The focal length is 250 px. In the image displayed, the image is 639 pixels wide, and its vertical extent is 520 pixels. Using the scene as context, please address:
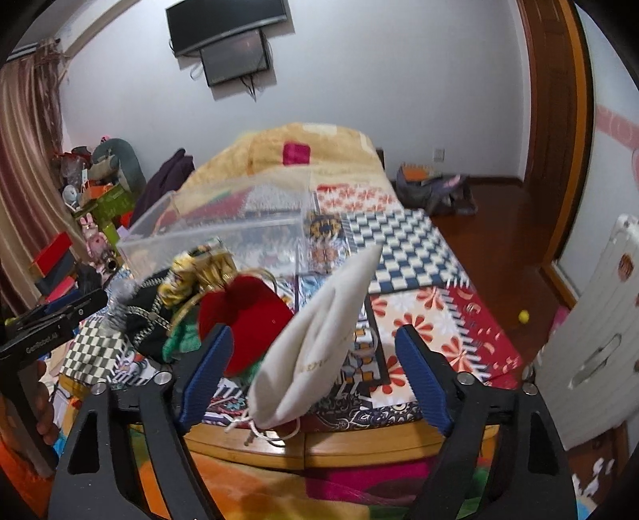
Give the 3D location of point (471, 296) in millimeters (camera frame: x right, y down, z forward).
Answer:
(170, 33, 224)

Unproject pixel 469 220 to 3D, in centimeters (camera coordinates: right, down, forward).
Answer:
(92.8, -26.5, 123.4)

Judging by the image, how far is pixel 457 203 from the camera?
1240 mm

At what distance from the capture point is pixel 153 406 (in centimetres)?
5.4

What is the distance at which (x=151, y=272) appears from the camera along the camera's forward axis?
0.280 metres

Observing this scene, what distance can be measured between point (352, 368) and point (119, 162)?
6.421 ft

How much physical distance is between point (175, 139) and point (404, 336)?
6.024 ft

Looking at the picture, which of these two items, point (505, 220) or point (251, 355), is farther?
point (505, 220)

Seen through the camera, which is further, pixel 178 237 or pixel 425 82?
pixel 425 82

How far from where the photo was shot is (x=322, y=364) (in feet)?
0.405

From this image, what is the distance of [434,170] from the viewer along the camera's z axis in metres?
1.268

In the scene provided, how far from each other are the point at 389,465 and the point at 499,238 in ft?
4.627

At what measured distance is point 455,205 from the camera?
4.072 ft

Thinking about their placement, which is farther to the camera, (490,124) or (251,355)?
(490,124)

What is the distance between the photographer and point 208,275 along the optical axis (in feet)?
0.581

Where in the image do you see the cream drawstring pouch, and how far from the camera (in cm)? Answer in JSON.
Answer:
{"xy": [320, 340], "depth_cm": 12.2}

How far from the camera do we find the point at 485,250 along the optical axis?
3.405ft

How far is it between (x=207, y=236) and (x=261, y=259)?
2.54 inches
